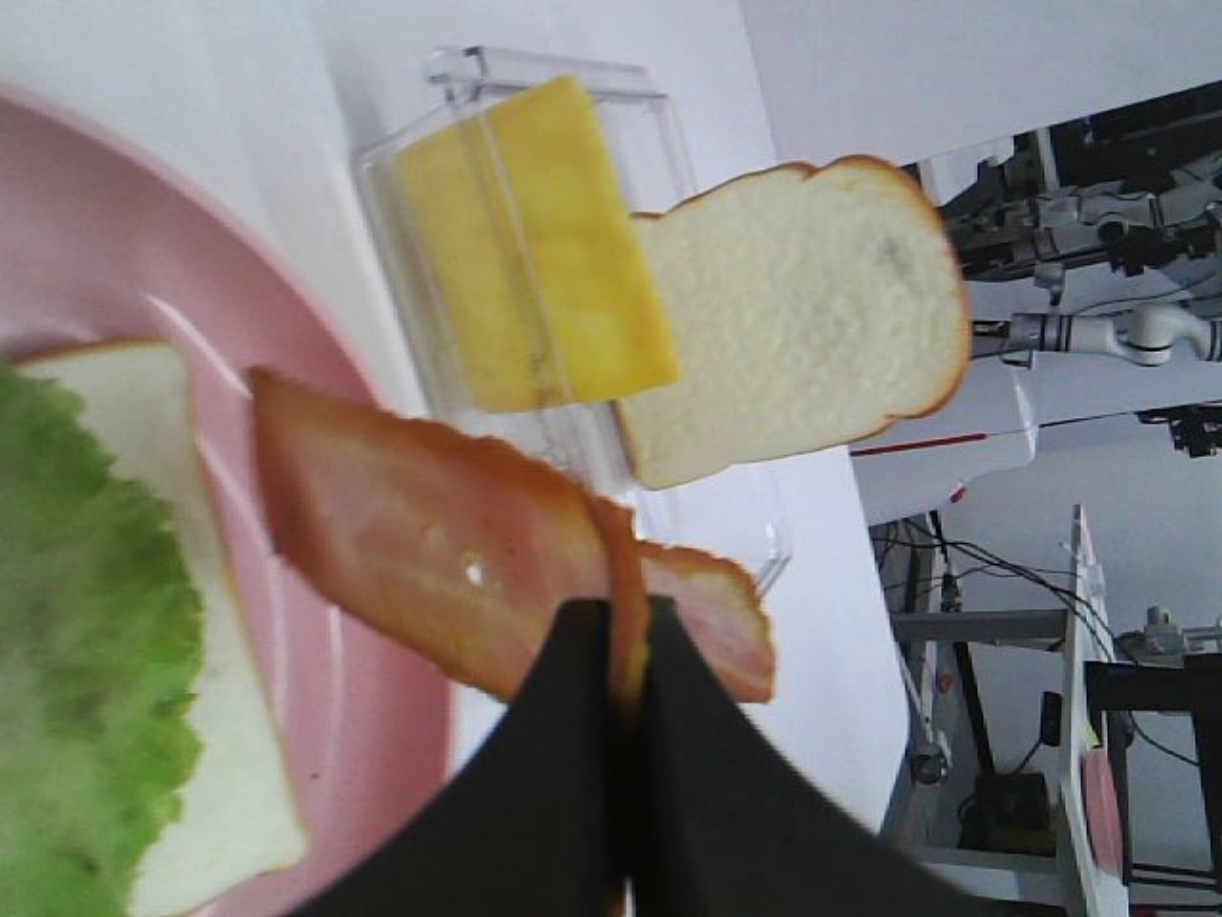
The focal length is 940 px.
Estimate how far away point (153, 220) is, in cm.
18.5
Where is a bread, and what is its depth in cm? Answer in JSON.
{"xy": [808, 281], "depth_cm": 33.2}
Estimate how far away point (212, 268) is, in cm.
19.5
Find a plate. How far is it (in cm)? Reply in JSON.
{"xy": [111, 249], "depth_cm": 18.6}
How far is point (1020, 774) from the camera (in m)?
3.293
